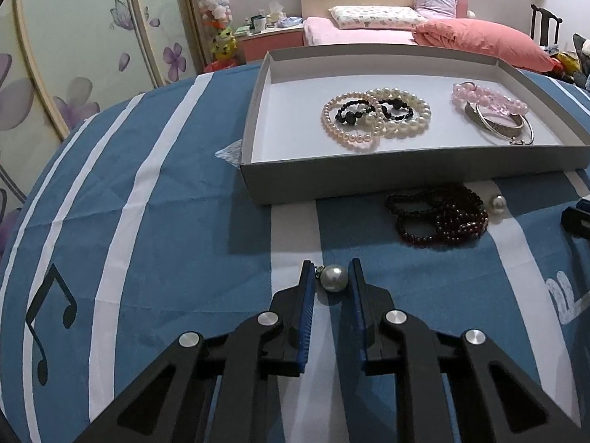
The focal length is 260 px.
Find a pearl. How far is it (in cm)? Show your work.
Position in the image: (333, 276)
Endpoints: (333, 264), (333, 292)
Size in the image = 292 - 264 = 28 px
Physical size ≈ 1.4 cm
Distance = focal length × physical size / size in the image = 260 × 1.4 / 28 = 13.0 cm
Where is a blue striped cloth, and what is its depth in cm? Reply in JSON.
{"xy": [150, 227], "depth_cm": 14.7}
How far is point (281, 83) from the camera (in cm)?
26.4
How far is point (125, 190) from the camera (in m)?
0.172
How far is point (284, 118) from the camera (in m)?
0.216
